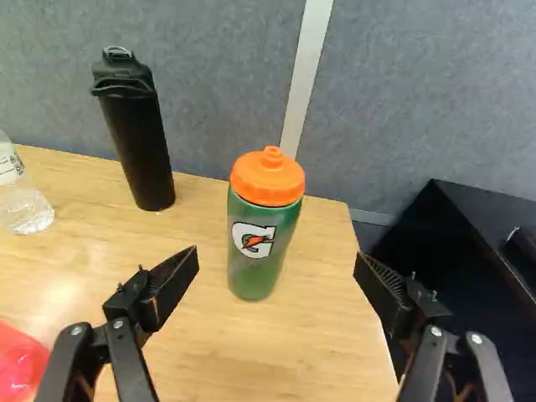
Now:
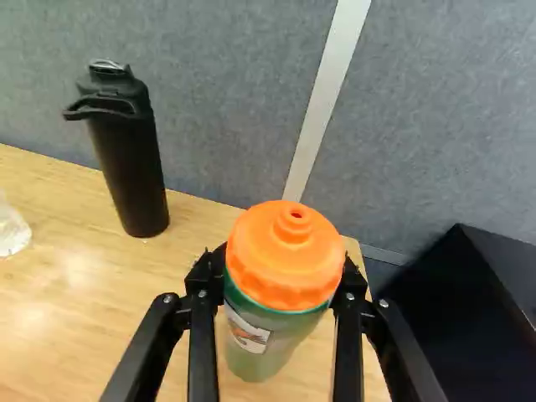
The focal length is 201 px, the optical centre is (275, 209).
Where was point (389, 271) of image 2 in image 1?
[378, 232]
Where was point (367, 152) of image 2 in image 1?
[347, 120]
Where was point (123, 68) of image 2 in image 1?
[130, 53]
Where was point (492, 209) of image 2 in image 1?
[462, 164]
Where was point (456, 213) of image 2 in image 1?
[431, 170]
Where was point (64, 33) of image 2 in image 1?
[63, 29]
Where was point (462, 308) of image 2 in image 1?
[438, 250]
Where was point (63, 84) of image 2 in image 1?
[63, 77]
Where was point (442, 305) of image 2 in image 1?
[422, 251]
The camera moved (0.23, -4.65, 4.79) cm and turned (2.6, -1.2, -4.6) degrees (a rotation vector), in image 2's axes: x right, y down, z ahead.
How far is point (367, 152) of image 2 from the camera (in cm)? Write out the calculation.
Match in image 1: (347, 120)
Lens distortion: small
With the camera's turn undone = (347, 120) rotated by (-2.6, 1.2, 4.6) degrees = (357, 136)
Shift in y = 136 - 152 = -16 px
Pixels from centre = 136 - 209 = -73 px
Depth = (focal length * move down - pixels from centre * move ahead) / shift = (201 * (-4.65) - (-73) * 4.79) / (-16) = (-934.65 - (-349.67)) / (-16) = -584.98 / (-16) = 36.6 cm
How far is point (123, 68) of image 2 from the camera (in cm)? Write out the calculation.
Match in image 1: (130, 53)
Lens distortion: small
With the camera's turn undone = (130, 53) rotated by (-2.6, 1.2, 4.6) degrees = (153, 59)
Shift in x = 153 - 123 = 30 px
Pixels from centre = 153 - 275 = -122 px
Depth = (focal length * move right - pixels from centre * move ahead) / shift = (201 * 0.23 - (-122) * 4.79) / 30 = (46.23 - (-584.38)) / 30 = 630.61 / 30 = 21.0 cm
